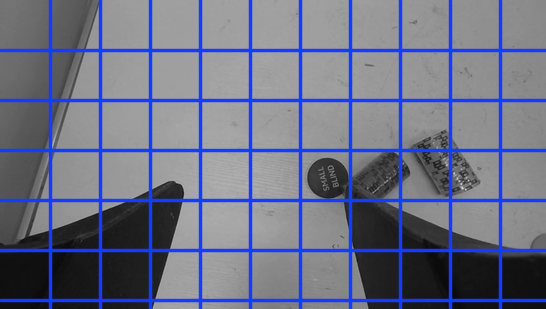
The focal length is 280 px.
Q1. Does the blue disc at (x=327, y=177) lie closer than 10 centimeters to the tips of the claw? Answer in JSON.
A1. {"value": false}

